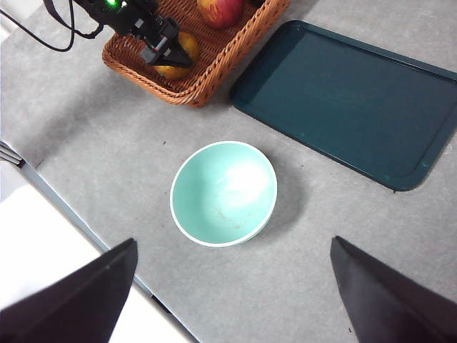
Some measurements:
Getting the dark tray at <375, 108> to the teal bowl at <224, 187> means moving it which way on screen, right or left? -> left
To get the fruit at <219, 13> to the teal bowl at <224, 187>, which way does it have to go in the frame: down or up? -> down
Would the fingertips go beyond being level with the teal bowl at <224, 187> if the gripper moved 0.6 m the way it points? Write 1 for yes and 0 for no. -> 1
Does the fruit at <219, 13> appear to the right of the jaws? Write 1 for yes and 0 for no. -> 0
